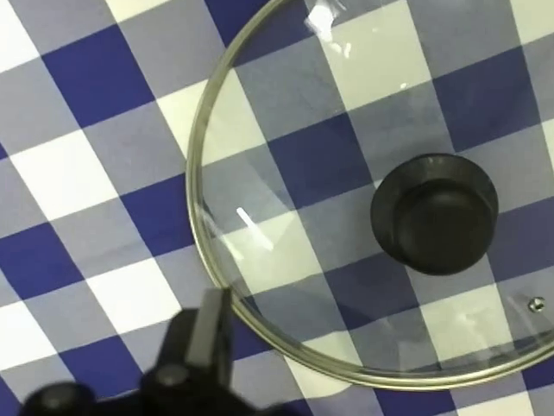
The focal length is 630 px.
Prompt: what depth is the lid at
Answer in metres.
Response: 0.314 meters

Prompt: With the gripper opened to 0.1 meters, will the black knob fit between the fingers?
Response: yes

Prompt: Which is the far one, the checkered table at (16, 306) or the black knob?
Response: the checkered table

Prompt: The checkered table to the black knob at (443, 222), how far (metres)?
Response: 0.256 meters

